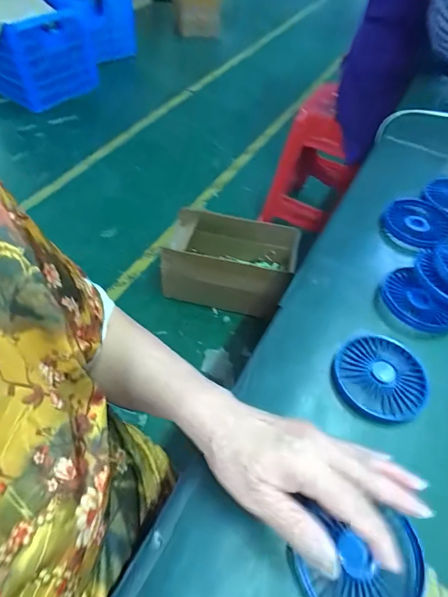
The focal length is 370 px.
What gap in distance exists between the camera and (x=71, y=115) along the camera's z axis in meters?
1.757

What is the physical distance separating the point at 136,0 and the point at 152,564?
98.06 inches

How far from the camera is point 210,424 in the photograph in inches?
10.50

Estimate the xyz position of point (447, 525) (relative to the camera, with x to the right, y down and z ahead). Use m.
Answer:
(0.187, 0.189, 0.312)

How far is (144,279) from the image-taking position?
4.123 feet

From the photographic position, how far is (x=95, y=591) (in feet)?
0.895

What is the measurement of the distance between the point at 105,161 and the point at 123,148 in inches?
4.28

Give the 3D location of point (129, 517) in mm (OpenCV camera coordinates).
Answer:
(-85, 196, 334)

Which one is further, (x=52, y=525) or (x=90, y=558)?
(x=90, y=558)

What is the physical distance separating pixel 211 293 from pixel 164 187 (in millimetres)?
734

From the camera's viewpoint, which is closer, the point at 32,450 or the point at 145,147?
the point at 32,450

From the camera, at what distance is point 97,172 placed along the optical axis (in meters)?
1.767

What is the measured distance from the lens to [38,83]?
1594mm

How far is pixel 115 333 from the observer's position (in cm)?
35.8

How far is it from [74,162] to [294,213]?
111.3 centimetres

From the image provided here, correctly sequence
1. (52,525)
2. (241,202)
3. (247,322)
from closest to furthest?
(52,525) → (247,322) → (241,202)

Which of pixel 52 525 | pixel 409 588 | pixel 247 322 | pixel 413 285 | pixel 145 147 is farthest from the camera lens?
pixel 145 147

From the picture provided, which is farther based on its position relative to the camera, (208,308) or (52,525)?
(208,308)

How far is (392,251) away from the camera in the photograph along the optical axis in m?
0.470

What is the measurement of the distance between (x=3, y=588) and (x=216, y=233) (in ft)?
3.760

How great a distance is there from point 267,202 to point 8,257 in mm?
1303

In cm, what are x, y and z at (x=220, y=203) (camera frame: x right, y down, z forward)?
(-1.3, -40.4, 157.0)

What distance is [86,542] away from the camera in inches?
8.52
